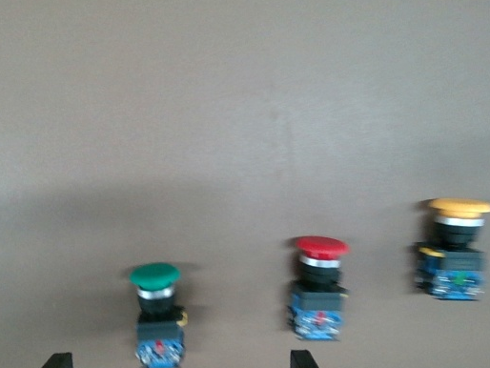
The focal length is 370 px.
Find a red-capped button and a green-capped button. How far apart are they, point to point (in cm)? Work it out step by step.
Red-capped button: at (321, 248), depth ≈ 27.5 cm
Green-capped button: at (153, 276), depth ≈ 27.7 cm
Offset across the image ≈ 12.7 cm
Depth offset = 27.7 - 27.5 = 0.2 cm
Total distance = √(offset across the image² + depth offset²) = √(12.7² + 0.2²) = 12.7 cm
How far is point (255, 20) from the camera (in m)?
0.28
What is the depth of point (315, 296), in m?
0.28
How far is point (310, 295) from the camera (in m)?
0.28
